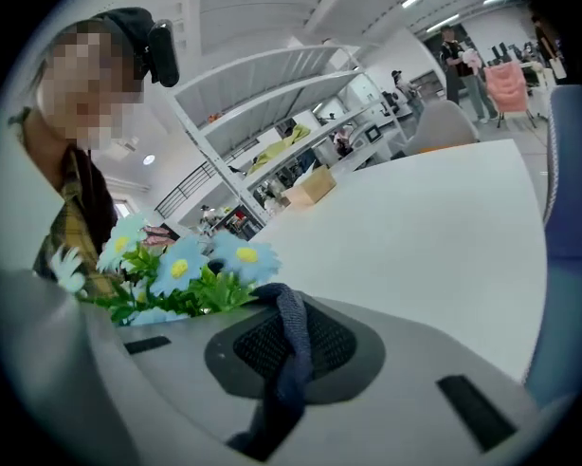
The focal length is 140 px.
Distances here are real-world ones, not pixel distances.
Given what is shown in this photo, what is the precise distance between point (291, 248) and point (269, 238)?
20.3 centimetres

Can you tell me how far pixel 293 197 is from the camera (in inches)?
23.15

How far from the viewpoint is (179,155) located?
4.999 meters

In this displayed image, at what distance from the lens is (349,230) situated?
0.763ft

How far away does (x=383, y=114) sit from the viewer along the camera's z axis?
340.1 cm

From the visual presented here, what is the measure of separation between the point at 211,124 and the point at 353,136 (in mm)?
1464

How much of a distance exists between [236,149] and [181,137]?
644.3 cm

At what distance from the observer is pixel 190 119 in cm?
92.7

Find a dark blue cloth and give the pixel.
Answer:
(291,339)

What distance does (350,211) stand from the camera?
277mm

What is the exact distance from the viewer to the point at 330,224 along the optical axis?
0.959 ft

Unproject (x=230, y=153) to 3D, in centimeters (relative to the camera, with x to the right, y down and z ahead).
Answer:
(-61.5, -79.7, 127.3)

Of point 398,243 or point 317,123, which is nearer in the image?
point 398,243

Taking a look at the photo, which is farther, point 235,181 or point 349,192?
point 235,181

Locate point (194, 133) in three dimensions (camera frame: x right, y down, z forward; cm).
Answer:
(-59.8, -60.1, 67.5)

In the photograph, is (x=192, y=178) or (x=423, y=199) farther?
(x=192, y=178)

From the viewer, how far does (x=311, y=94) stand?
110.9cm

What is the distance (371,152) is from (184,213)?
25.761 ft
